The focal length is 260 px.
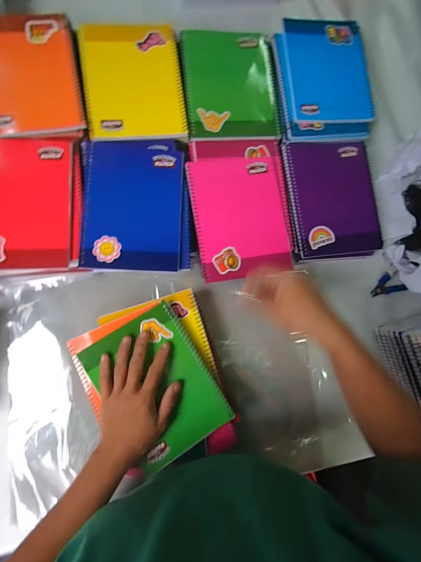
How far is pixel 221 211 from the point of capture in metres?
0.42

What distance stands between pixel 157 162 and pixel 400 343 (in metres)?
0.49

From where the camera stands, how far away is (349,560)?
0.17 m

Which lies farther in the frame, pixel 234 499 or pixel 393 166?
pixel 393 166

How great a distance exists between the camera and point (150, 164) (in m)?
0.42

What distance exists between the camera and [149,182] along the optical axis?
41.9 centimetres

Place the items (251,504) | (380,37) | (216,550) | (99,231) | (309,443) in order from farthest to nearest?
(380,37) → (309,443) → (99,231) → (251,504) → (216,550)

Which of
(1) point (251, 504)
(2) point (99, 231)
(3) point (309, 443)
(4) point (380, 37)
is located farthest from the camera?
(4) point (380, 37)

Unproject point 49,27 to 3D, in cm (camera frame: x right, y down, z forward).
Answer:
(-25.9, -40.6, 42.0)

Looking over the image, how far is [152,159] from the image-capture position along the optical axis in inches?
16.41

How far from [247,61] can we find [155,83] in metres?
0.17

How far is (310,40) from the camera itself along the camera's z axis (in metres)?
0.47

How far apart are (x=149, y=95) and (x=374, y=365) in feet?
1.67

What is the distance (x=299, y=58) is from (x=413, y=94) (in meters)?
0.34

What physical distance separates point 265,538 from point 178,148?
1.602 ft

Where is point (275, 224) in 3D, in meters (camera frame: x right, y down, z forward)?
(0.107, -0.093, 0.433)

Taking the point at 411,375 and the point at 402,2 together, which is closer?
the point at 411,375

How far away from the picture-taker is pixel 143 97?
1.419ft

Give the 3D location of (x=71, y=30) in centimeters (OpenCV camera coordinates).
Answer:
(-23.0, -41.6, 43.5)

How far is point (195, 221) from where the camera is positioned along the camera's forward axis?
0.42 meters

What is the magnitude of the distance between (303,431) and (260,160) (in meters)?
0.47

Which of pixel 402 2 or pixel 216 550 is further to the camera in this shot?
pixel 402 2

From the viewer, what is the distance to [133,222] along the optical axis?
16.09 inches
